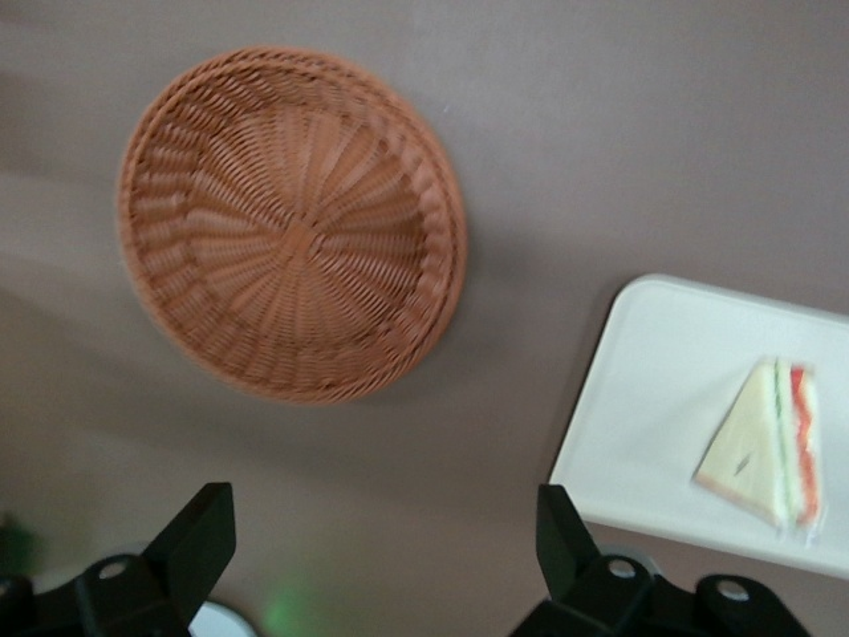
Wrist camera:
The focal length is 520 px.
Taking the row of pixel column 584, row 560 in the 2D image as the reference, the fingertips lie above it.
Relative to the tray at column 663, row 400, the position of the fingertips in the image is lower.
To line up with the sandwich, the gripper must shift right.
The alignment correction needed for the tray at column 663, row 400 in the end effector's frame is 0.245 metres to the right and 0.077 metres down.
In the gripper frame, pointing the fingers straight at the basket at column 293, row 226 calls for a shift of 0.106 metres to the left and 0.090 metres up.
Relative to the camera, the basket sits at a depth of 0.460 metres.
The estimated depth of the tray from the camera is 0.503 metres.
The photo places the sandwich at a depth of 0.444 metres.
